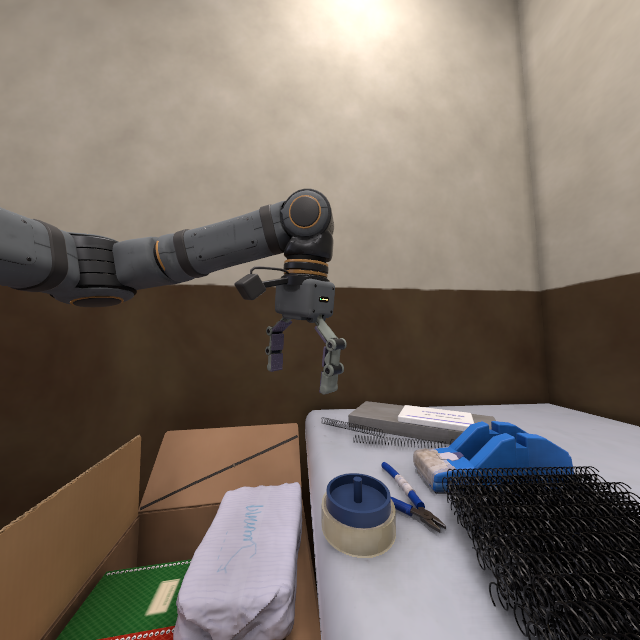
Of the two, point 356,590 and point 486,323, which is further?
point 486,323

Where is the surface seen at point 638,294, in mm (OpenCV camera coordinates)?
(817, -65, 613)

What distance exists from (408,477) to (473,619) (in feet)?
0.63

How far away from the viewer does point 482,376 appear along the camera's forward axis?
0.81m

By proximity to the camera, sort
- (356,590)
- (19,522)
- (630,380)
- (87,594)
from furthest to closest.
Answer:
1. (630,380)
2. (87,594)
3. (19,522)
4. (356,590)

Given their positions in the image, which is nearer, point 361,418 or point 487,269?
point 361,418

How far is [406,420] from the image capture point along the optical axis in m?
0.53

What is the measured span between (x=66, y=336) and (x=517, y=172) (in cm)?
161.8

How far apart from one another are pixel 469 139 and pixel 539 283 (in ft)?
1.93

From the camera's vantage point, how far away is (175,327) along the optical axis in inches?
29.06

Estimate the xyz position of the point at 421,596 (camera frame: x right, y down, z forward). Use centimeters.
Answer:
(8.6, 23.3, 20.2)

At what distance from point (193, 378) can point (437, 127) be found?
1217mm

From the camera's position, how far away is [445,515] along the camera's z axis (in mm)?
295

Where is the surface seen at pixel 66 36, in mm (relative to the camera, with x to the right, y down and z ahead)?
(-830, -929, 783)

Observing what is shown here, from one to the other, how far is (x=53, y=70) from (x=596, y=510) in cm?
159.4

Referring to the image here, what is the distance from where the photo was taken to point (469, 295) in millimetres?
836

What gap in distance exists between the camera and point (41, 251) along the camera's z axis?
26.0cm

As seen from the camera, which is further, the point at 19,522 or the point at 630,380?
the point at 630,380

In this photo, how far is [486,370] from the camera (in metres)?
0.82

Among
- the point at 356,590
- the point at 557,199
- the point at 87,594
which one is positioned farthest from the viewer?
the point at 557,199

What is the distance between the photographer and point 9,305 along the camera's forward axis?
701 millimetres

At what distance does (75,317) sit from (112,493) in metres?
0.57

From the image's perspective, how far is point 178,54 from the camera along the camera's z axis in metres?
0.81
